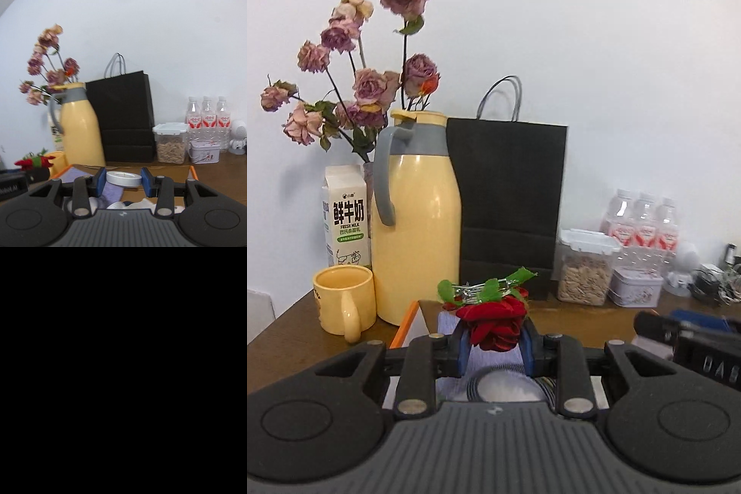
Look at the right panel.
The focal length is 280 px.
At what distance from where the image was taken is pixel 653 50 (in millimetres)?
492

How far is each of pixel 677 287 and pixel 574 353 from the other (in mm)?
681

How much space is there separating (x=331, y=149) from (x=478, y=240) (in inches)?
17.16

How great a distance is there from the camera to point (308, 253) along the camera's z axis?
0.65m

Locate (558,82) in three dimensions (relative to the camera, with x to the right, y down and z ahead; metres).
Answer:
(0.141, -0.363, 0.538)

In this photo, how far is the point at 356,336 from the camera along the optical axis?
1.071ft

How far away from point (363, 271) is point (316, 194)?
1.172ft

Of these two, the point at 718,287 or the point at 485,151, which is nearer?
the point at 485,151

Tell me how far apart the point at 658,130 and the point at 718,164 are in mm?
217

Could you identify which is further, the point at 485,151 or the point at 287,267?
the point at 287,267

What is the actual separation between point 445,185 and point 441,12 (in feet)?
1.56

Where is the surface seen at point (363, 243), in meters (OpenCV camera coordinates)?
(-0.240, -0.008, 0.485)

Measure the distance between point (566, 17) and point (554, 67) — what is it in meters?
0.15

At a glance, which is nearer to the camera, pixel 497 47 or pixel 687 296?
pixel 497 47

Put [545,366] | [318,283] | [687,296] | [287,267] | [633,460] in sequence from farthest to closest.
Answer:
[287,267], [687,296], [318,283], [545,366], [633,460]

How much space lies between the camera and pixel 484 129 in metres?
0.48

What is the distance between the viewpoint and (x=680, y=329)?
11.7cm

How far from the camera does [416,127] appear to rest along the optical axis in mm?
356

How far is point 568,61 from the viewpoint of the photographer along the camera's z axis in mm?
521

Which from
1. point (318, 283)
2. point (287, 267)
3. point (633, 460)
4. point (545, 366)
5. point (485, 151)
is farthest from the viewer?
point (287, 267)

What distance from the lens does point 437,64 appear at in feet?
1.74

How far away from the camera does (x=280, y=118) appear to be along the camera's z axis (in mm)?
554

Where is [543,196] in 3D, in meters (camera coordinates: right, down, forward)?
(0.089, -0.090, 0.495)
